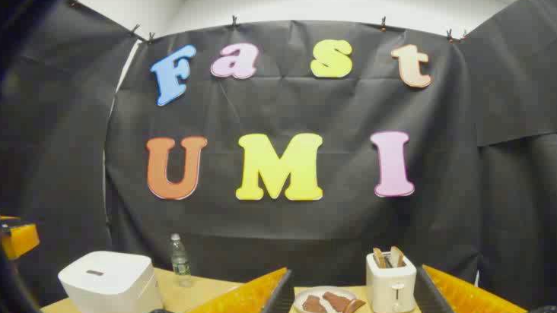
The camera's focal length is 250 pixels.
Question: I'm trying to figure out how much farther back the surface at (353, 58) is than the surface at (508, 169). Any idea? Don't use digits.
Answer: forty-seven centimetres

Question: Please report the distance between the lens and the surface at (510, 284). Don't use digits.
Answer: fifty centimetres

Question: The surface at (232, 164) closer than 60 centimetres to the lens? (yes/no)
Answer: no

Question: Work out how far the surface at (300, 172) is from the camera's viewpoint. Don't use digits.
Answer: one hundred three centimetres

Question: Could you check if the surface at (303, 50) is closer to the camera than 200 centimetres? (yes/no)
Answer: yes

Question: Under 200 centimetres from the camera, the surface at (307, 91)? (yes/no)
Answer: yes

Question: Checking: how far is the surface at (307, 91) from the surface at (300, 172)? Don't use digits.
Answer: forty-three centimetres

